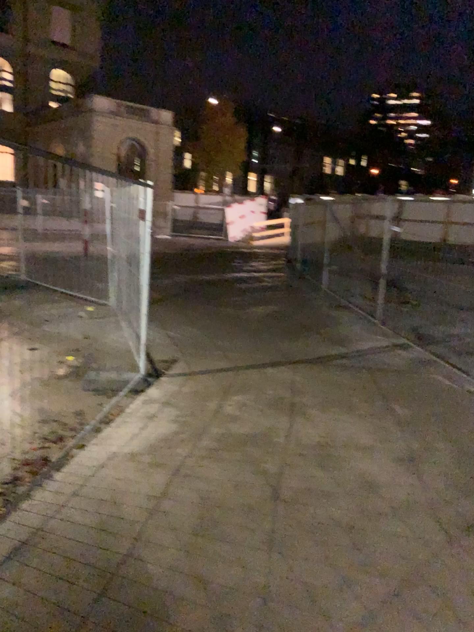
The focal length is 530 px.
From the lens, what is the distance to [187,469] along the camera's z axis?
3053mm

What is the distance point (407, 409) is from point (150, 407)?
215 cm

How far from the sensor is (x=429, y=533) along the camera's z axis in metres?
2.56

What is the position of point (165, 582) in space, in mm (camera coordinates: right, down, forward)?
(-275, 1064, 2047)

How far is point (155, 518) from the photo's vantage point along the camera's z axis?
8.16ft

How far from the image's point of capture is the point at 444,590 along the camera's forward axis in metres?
2.15

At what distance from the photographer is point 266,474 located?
3.06 meters

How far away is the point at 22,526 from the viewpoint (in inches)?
92.3

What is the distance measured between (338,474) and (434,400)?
2.08 m

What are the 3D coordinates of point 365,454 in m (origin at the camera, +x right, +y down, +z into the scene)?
(0.85, 0.95, 3.46)

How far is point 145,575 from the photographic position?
2074 millimetres

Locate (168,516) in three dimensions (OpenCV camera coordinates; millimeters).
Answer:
(-326, 991, 2520)

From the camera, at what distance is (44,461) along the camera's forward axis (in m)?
3.08

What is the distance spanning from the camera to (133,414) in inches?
154

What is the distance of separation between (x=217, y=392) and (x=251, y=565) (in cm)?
243

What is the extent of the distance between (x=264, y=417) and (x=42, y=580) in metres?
2.28
